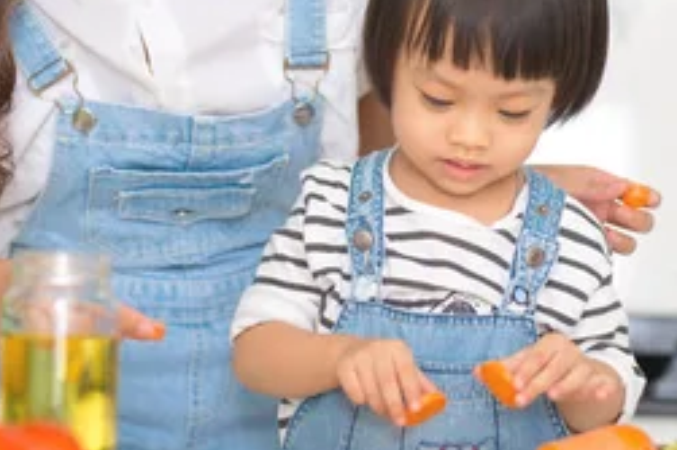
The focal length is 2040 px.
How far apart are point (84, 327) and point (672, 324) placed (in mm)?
1965

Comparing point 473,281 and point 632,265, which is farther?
point 632,265

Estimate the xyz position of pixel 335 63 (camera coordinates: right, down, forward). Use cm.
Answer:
(0, -14, 177)

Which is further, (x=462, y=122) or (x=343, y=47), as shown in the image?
(x=343, y=47)

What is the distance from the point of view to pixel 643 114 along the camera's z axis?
299 cm

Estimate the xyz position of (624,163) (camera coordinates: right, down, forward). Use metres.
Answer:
(0.42, -0.09, 2.99)

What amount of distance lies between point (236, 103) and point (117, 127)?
0.11 m

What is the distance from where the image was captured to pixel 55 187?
1719 millimetres

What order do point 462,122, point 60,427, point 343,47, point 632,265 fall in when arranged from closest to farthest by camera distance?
point 60,427 → point 462,122 → point 343,47 → point 632,265

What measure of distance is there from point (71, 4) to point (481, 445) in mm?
521

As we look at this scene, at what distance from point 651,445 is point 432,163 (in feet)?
1.16

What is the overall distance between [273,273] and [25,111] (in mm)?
272

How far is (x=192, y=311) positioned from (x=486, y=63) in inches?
14.7

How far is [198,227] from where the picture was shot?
173 centimetres

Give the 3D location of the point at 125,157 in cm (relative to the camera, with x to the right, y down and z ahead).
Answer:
(-18, -6, 170)

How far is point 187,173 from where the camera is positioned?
1718 millimetres

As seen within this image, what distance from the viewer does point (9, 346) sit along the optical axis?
1.10 metres

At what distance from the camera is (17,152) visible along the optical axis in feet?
5.61

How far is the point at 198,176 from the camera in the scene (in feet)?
5.62

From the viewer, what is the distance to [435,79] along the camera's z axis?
1.51 meters

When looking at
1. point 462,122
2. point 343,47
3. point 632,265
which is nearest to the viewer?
point 462,122

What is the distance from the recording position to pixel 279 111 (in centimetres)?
174

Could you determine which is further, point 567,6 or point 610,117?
point 610,117
